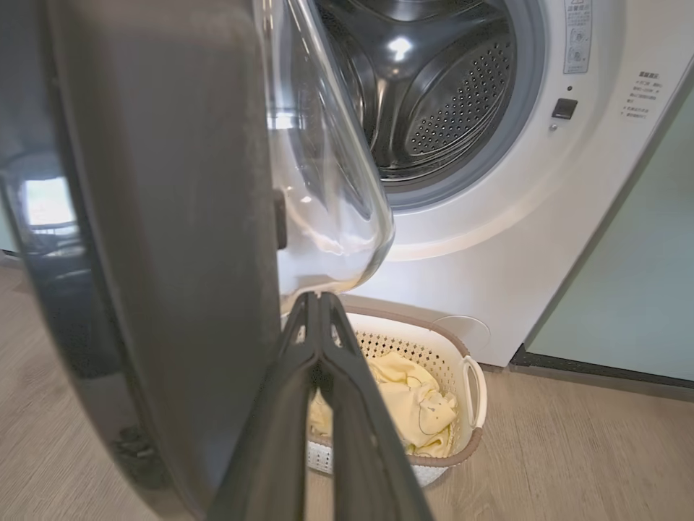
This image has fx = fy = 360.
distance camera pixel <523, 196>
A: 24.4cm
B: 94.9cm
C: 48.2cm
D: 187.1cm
C

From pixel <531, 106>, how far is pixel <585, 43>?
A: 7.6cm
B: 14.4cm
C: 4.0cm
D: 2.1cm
A

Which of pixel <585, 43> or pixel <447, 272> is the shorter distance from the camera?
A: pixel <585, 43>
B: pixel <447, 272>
A

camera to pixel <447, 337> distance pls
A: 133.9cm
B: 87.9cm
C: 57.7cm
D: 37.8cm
C

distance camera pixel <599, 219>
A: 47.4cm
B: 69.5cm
A

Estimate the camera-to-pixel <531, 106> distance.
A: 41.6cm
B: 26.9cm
A

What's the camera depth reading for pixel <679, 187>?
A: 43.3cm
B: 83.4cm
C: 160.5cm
A

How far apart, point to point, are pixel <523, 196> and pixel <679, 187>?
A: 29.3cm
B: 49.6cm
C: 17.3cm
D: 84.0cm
C

